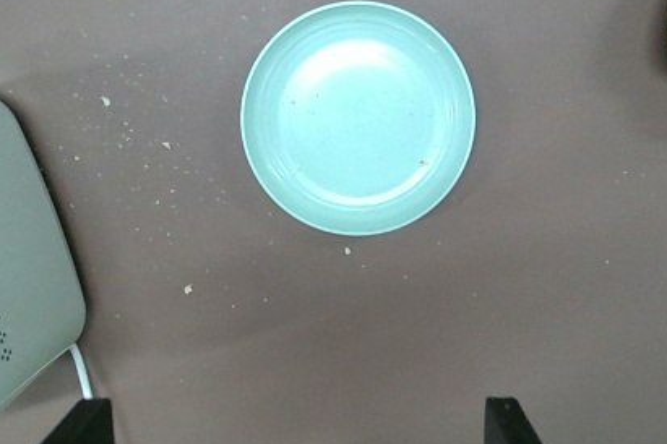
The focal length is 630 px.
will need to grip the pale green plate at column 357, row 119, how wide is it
20.1 cm.

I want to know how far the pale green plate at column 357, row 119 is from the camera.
54.9 cm.

